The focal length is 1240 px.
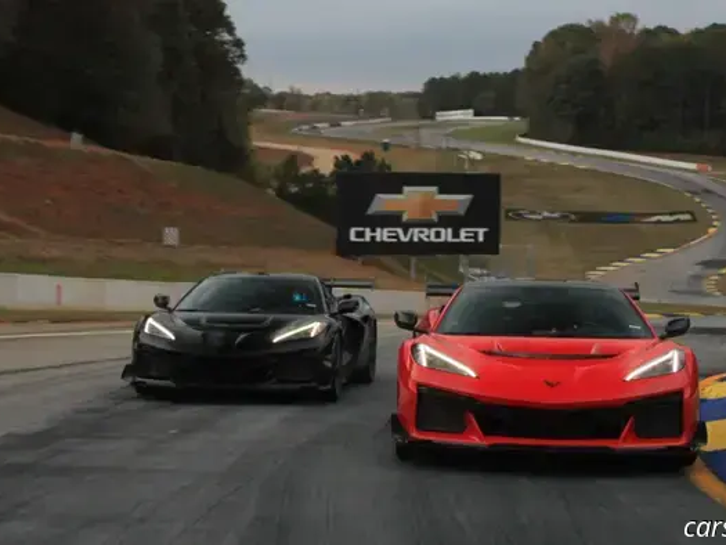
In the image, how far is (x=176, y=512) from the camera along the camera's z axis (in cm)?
681

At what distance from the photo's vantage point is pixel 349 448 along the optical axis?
361 inches

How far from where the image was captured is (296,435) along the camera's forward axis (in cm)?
988

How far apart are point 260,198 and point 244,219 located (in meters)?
3.47

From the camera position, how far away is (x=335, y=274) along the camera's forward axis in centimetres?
5232

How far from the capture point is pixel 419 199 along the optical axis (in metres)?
51.7

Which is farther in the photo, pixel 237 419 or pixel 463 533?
pixel 237 419

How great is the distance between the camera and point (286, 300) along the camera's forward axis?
1322 cm

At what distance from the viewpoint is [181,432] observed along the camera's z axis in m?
9.97

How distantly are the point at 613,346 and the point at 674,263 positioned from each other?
68.8 m

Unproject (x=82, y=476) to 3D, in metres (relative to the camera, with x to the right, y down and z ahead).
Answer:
(-1.77, 1.28, 7.90)

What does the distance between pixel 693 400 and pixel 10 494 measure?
4.23 meters

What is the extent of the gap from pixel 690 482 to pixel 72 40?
69348 mm

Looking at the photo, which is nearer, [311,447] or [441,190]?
[311,447]

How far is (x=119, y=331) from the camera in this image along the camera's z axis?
2409 centimetres

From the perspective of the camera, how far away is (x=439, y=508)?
6923 millimetres

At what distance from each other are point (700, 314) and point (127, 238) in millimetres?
25136

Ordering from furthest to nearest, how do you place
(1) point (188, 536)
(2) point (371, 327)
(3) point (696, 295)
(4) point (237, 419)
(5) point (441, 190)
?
(3) point (696, 295) > (5) point (441, 190) > (2) point (371, 327) > (4) point (237, 419) > (1) point (188, 536)

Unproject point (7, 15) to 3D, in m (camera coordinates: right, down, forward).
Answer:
(-19.59, -14.15, 69.33)

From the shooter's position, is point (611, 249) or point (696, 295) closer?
point (696, 295)

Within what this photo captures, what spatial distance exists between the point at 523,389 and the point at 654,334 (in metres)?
1.70

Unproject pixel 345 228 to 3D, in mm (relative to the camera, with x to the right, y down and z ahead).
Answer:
(-747, -1816, 51899)

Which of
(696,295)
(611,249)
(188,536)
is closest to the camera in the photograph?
(188,536)
